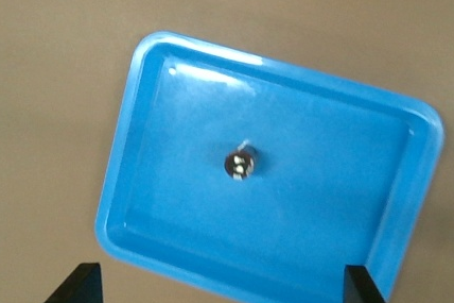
[request] Is the target, the blue tray at pixel x=331, y=199, left or right of where the fingers are?
[reply] Right
[request] the depth at the blue tray at pixel x=331, y=199?
[reply] 460 millimetres
